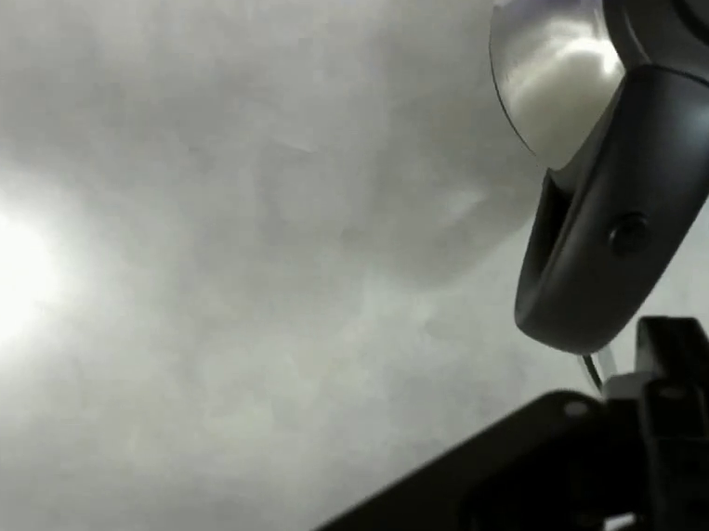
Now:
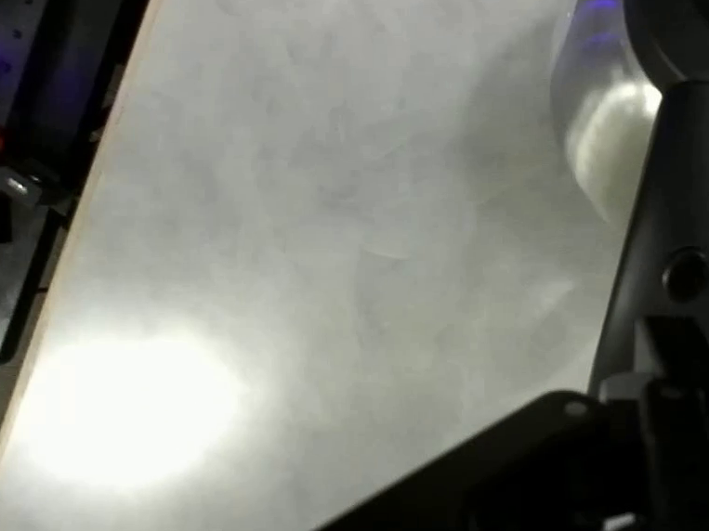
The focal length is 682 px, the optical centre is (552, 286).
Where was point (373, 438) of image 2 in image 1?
[269, 326]
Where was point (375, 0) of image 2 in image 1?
out of view
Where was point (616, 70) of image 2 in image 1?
[583, 28]
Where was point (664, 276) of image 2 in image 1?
[611, 235]
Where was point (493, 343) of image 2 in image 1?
[399, 244]
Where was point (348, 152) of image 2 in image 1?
[256, 30]
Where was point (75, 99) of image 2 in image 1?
out of view
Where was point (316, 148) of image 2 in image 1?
[218, 21]
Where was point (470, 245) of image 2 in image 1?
[383, 146]
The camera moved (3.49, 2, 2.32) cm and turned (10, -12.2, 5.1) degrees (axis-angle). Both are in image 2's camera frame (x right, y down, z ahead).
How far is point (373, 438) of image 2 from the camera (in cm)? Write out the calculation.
Match in image 1: (269, 326)
Lens distortion: small
Corrected for the turn = (269, 326) rotated by (-10, 12.2, -5.1) degrees = (432, 460)
Disparity in x = 432 - 373 = 59 px
Pixels from centre = 432 - 552 = -120 px
Depth = (focal length * move right - pixels from centre * move ahead) / disparity = (682 * 3.49 - (-120) * 2.32) / 59 = (2380.18 - (-278.4)) / 59 = 2658.58 / 59 = 45.1 cm
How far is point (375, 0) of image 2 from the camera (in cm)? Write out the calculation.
Match in image 1: out of view, so can't triangulate
Depth ≈ 42.4 cm
